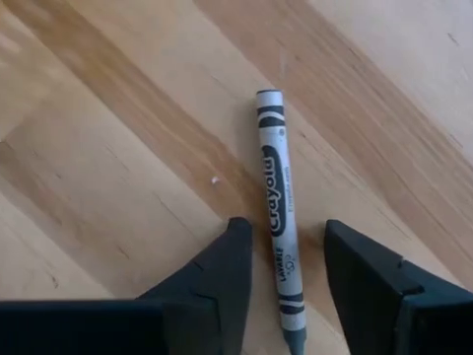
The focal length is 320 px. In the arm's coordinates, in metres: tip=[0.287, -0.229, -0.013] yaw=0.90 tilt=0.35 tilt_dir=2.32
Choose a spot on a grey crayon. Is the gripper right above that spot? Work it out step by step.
Grey crayon: pixel (276, 196)
Spot straight below the gripper: (292, 232)
Error right in the image ≈ -0.006 m
Error up in the image ≈ 0.013 m
Image right, in the arm's axes = (cos(yaw), sin(yaw)) = (cos(0.90), sin(0.90)) = (0.622, 0.783)
Image up, in the arm's axes = (-sin(yaw), cos(yaw)) = (-0.783, 0.622)
Move = error right * image right + error up * image up = -0.006 * (0.622, 0.783) + 0.013 * (-0.783, 0.622) = (-0.014, 0.003) m
Goal = tip + move = (0.287, -0.229) + (-0.014, 0.003) = (0.273, -0.226) m
Distance to move = sqrt((-0.014)^2 + 0.003^2) = 0.014 m
Lined up (within 0.02 m)? 0.014 < 0.02, so yes
